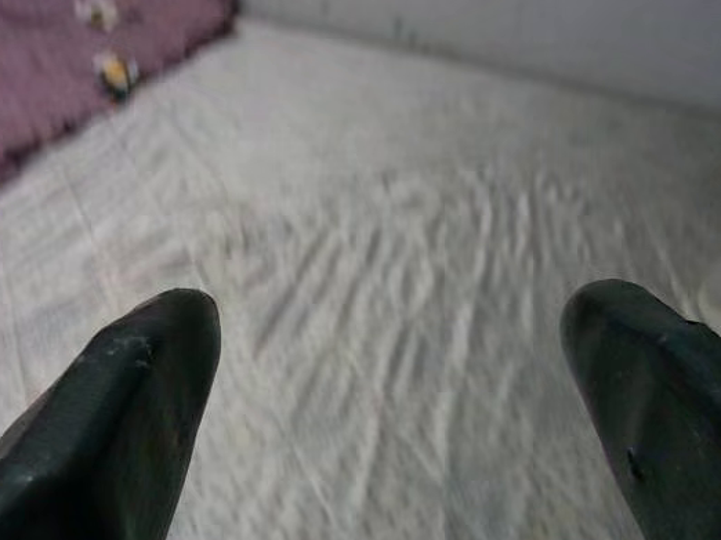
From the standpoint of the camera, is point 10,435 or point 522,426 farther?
point 522,426

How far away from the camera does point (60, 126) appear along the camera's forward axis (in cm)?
87.9

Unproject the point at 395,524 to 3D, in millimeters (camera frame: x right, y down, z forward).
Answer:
(29, 209, 457)

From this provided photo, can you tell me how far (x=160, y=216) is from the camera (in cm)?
74.8

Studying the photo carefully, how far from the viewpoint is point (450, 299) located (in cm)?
68.5

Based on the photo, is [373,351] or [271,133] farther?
[271,133]

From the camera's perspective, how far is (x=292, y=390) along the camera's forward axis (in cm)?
54.9

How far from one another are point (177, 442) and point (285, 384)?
0.483 m

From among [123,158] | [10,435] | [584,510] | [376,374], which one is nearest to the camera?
[10,435]

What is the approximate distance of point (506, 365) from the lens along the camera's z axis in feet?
2.006

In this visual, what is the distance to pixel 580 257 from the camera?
79.0 cm

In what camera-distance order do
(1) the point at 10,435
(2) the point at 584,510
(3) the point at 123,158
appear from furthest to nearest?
(3) the point at 123,158 > (2) the point at 584,510 > (1) the point at 10,435

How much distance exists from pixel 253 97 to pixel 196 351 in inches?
41.35

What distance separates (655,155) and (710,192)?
135 mm

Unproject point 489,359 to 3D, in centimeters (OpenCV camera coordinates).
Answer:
(14.0, 9.8, 61.4)

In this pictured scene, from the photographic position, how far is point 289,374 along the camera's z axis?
56.4 centimetres

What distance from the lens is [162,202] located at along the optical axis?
2.528 feet

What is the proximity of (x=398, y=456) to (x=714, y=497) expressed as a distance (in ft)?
1.531

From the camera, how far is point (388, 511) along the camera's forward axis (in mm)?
464

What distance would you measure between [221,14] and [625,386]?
1382mm

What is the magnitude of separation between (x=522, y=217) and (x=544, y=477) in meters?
0.442

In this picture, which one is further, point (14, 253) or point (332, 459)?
point (14, 253)

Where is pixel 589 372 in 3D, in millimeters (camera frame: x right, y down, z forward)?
(38, 17, 93)
